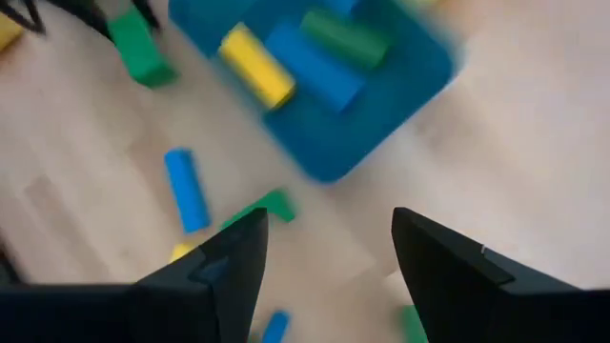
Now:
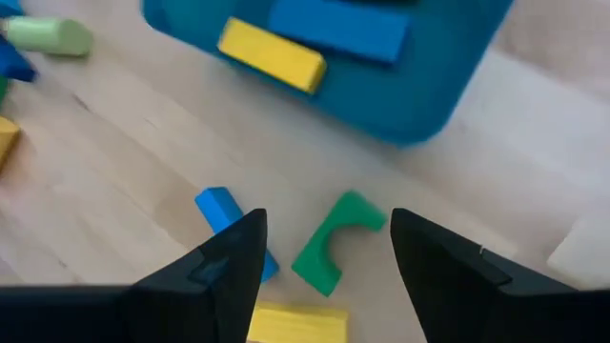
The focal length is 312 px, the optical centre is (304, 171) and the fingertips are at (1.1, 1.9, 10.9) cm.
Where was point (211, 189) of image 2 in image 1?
[180, 151]
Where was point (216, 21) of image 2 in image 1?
[227, 22]
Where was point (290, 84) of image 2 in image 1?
[264, 96]
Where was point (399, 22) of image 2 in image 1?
[355, 83]
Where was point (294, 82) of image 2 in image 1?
[267, 96]
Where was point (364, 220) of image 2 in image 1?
[280, 213]
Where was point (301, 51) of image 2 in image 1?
[281, 75]
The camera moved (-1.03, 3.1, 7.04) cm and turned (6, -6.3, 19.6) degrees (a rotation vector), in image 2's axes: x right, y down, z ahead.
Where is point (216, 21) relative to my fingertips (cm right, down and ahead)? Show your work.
Match in image 1: (227, 22)
Lens distortion: small
Corrected for the turn = (227, 22) rotated by (-6, 6.3, -19.6) degrees = (227, 89)
Disparity in y = 89 - 21 = 68 px
Pixels from centre = 89 - 171 = -82 px
Depth = (focal length * move down - pixels from centre * move ahead) / disparity = (312 * 3.1 - (-82) * 7.04) / 68 = (967.2 - (-577.28)) / 68 = 1544.48 / 68 = 22.7 cm
Right of the camera = (x - centre x) * depth / focal length = (216 - 304) * 22.7 / 312 = -6.4 cm
Down from the camera = (y - centre y) * depth / focal length = (21 - 171) * 22.7 / 312 = -10.9 cm
From the fingertips = (right, down, depth) - fingertips = (-6.4, -10.9, 22.7) - (1.1, 1.9, 10.9) = (-7.5, -12.8, 11.8) cm
If I closed now, would that point be between the fingertips? no
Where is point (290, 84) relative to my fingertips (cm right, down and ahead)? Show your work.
Match in image 1: (264, 96)
Lens distortion: small
Corrected for the turn = (264, 96) rotated by (-6, 6.3, -19.6) degrees = (282, 141)
Disparity in y = 141 - 84 = 57 px
Pixels from centre = 141 - 171 = -30 px
Depth = (focal length * move down - pixels from centre * move ahead) / disparity = (312 * 3.1 - (-30) * 7.04) / 57 = (967.2 - (-211.2)) / 57 = 1178.4 / 57 = 20.7 cm
Right of the camera = (x - centre x) * depth / focal length = (290 - 304) * 20.7 / 312 = -0.9 cm
Down from the camera = (y - centre y) * depth / focal length = (84 - 171) * 20.7 / 312 = -5.8 cm
From the fingertips = (right, down, depth) - fingertips = (-0.9, -5.8, 20.7) - (1.1, 1.9, 10.9) = (-2.0, -7.7, 9.8) cm
If I closed now, would that point be between the fingertips? no
